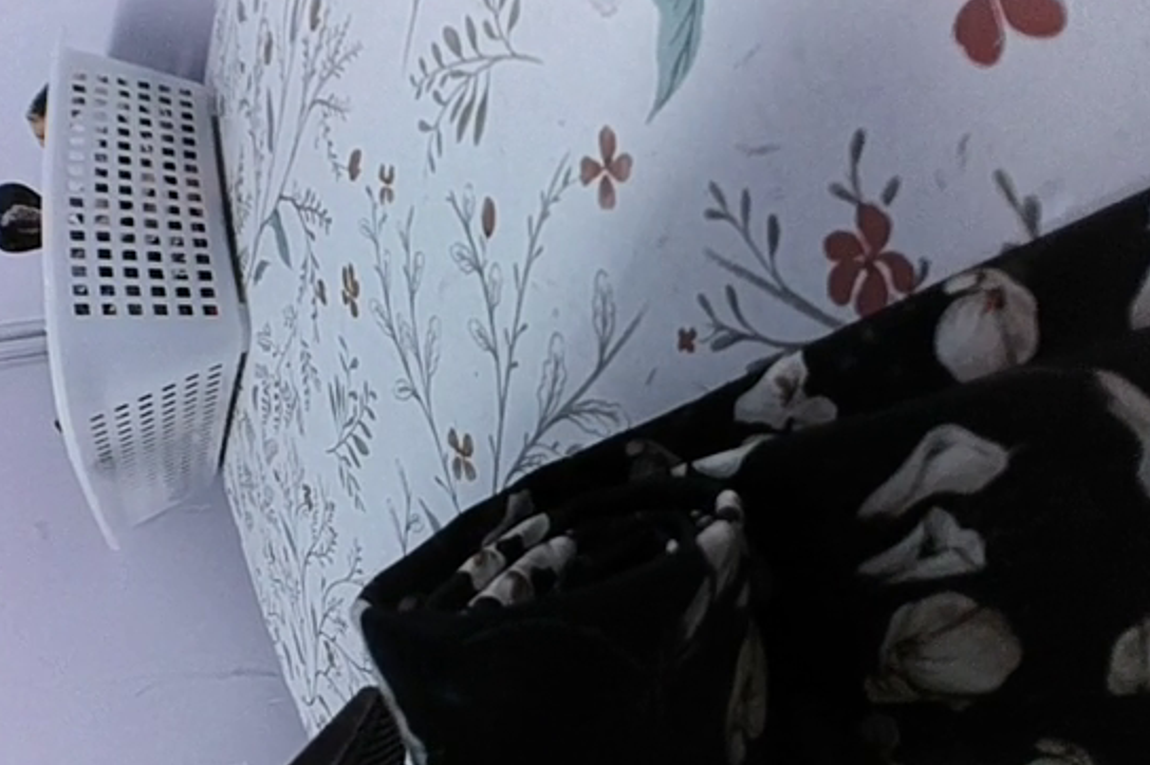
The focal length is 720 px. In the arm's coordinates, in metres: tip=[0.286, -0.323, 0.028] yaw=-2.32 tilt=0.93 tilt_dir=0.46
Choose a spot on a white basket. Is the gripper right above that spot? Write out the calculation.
White basket: pixel (144, 318)
Where the gripper would land: (710, 662)
Offset right in the image ~ -0.306 m
Offset up in the image ~ 0.040 m
Image right, in the arm's axes = (cos(yaw), sin(yaw)) = (cos(-2.32), sin(-2.32)) = (-0.681, -0.732)
Image up, in the arm's axes = (-sin(yaw), cos(yaw)) = (0.732, -0.681)
Move = offset right * image right + offset up * image up = -0.306 * (-0.681, -0.732) + 0.040 * (0.732, -0.681) = (0.238, 0.197) m
Goal = tip + move = (0.286, -0.323) + (0.238, 0.197) = (0.524, -0.126) m
Distance to move = sqrt(0.238**2 + 0.197**2) = 0.309 m
Lined up (within 0.02 m)? 0.309 >= 0.02, so no
